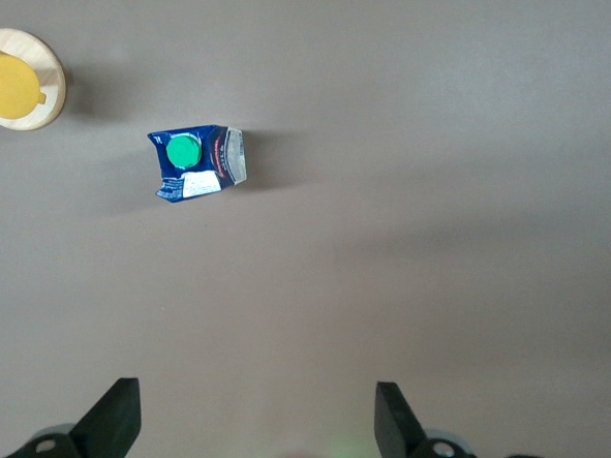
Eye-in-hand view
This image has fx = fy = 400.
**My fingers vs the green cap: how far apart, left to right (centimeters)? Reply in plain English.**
Estimate: 8.7 centimetres left.

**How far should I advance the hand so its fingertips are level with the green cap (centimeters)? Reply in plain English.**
About 24.0 centimetres, forward only.

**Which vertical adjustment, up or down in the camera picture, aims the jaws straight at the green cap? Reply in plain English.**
The gripper should go up.

